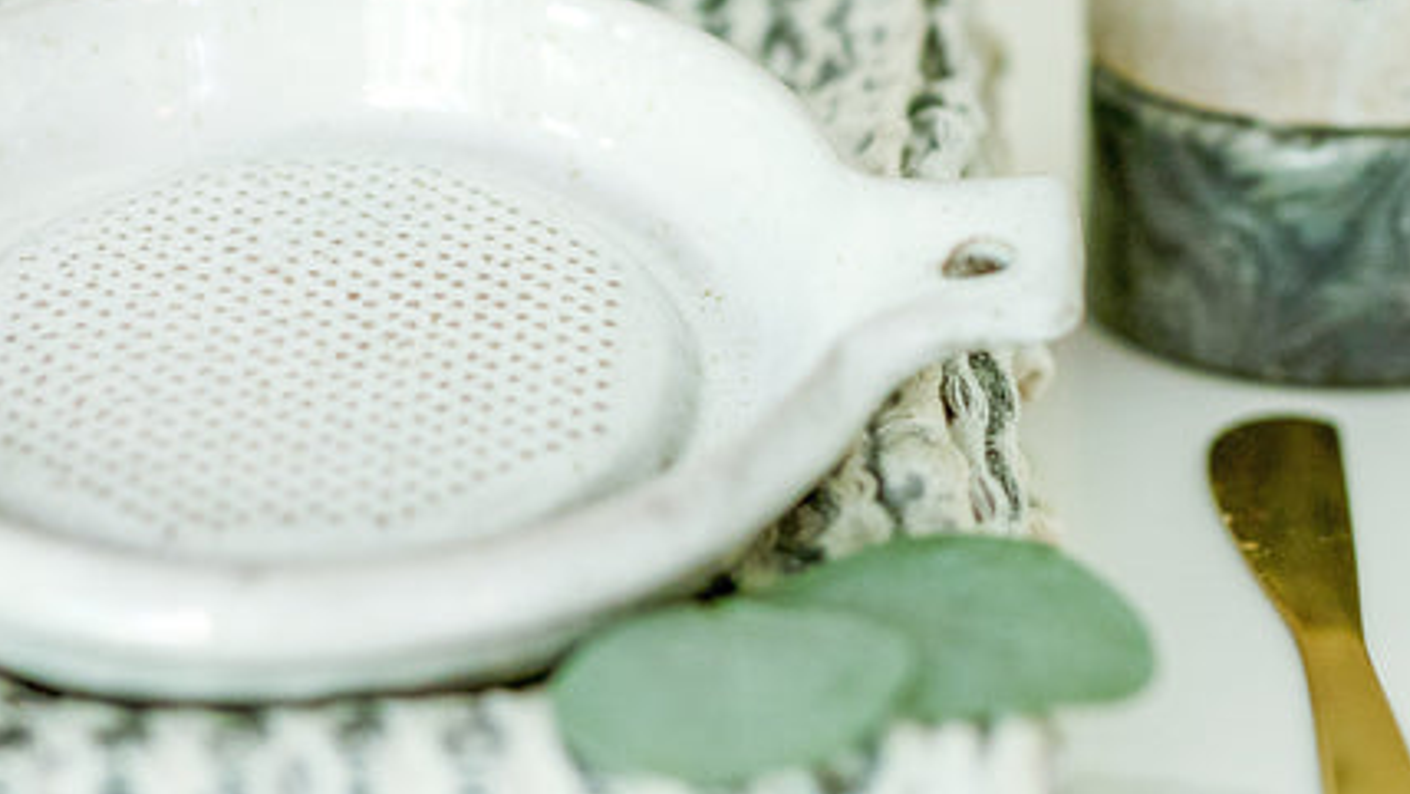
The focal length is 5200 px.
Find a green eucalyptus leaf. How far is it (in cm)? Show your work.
Position in the image: (986, 624)
Opposite edges: (775, 584), (1157, 663)
Size in pixels = sqrt((1157 - 775)^2 + (663 - 584)^2) = 390 px
True size: about 3.7 cm
Distance = focal length * true size / size in pixels = 5200 * 3.7 / 390 = 49.3 cm
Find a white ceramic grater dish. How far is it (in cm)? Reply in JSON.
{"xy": [311, 317], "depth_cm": 53.9}
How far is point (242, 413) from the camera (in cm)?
52.3
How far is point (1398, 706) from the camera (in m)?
0.541
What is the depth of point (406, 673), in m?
0.492
